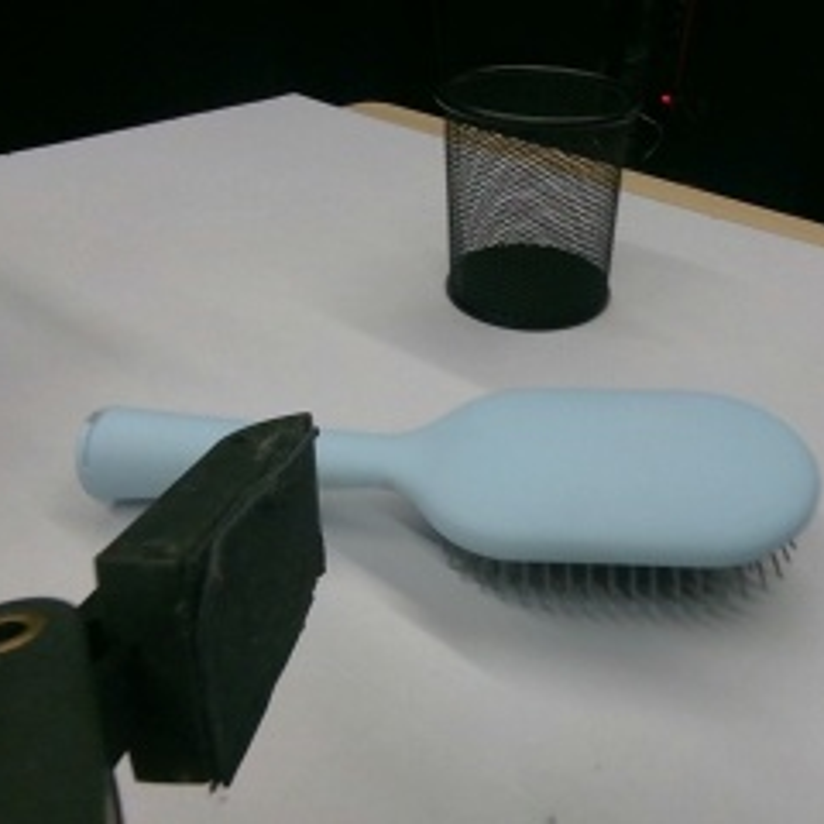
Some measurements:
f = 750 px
The estimated width of the cup seen at column 530, row 190 is 2.9 inches.
From one end to the other, the cup seen at column 530, row 190 is roughly 5.0 inches.
Looking at the cup seen at column 530, row 190 and the hairbrush seen at column 616, row 472, what sits nearer the lens is the hairbrush.
